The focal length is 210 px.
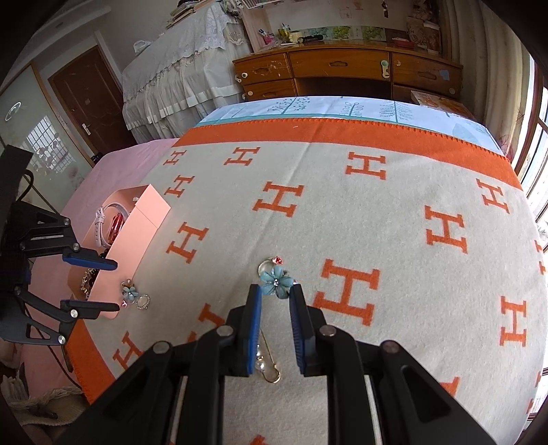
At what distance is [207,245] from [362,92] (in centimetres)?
105.0

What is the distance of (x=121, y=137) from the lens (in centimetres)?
222.2

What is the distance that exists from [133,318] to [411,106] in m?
0.543

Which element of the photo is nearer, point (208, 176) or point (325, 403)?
point (325, 403)

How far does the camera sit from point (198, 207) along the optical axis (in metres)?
0.246

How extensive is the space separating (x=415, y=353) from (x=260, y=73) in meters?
1.254

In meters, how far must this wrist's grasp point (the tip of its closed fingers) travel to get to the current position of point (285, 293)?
0.006

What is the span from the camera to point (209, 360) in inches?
2.43

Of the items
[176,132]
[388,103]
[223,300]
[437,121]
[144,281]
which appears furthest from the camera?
[176,132]

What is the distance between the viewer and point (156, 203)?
0.240 meters

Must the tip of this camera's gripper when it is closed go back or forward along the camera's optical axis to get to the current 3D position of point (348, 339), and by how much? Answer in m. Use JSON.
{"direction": "back", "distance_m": 0.056}

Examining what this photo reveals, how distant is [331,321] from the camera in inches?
5.35

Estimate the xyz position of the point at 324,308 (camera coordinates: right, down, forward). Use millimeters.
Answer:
(36, 53, 143)

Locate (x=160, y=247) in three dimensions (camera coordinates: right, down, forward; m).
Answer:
(-0.137, 0.014, 0.226)

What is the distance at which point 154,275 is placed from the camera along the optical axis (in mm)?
205

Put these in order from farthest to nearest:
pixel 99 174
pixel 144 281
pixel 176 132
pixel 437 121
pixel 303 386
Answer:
pixel 176 132
pixel 99 174
pixel 437 121
pixel 144 281
pixel 303 386

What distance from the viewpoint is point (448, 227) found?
5.69 inches

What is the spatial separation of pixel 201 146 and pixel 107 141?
10.069 feet

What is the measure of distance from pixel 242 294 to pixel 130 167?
97.3 centimetres

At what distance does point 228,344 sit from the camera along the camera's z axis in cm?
7.4

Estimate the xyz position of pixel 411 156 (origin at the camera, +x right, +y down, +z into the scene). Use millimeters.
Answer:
(168, -98, 204)

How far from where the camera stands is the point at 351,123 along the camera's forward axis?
10.66 inches

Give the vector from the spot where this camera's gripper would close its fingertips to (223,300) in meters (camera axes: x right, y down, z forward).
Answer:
(-0.044, 0.018, 0.038)

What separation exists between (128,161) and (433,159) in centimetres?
120.3

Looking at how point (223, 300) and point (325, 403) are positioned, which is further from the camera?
point (223, 300)

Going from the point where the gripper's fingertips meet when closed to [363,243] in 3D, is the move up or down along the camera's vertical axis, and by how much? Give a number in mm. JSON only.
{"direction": "up", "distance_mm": 30}

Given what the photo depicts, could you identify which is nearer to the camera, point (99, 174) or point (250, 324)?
point (250, 324)
